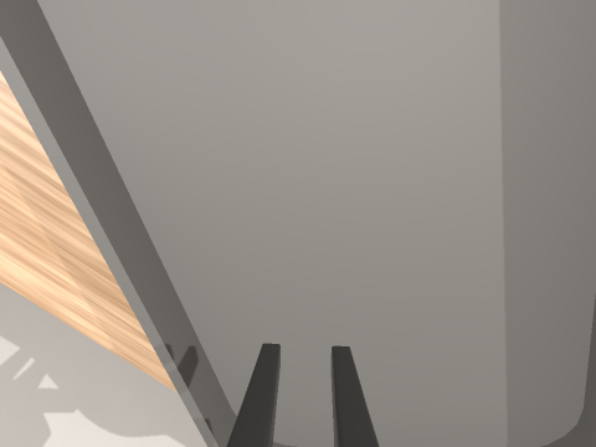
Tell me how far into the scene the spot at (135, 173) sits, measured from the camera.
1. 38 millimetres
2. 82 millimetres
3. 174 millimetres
3
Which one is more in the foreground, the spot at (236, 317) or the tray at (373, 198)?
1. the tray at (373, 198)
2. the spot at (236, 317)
1
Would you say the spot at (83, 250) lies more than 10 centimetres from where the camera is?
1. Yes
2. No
1
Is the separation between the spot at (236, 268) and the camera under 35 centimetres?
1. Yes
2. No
1
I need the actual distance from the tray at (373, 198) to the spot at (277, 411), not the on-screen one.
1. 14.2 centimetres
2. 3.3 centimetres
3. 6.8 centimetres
1
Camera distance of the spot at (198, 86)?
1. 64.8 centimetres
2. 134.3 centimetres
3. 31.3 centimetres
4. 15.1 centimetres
4
